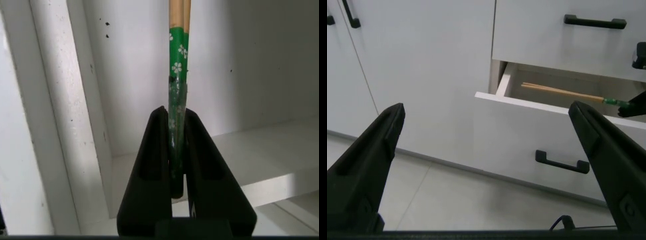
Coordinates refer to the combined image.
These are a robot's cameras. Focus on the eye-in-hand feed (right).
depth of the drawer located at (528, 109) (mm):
390
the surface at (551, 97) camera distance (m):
0.684
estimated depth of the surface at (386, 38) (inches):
20.9
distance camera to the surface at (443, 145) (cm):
73.3
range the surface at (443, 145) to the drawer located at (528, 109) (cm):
42.2
